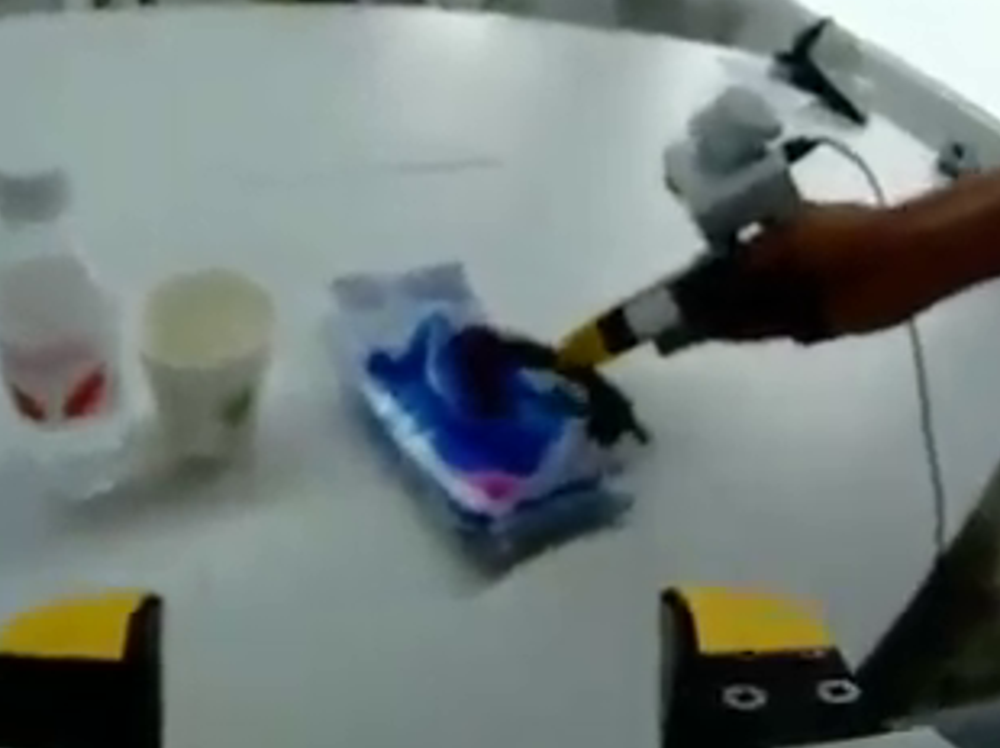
### Whats the length of the paper cup at (x=208, y=336)
9.7 cm.

### Need to know the nearer one: the paper cup at (x=208, y=336) or the plastic bottle at (x=50, y=311).
The plastic bottle.

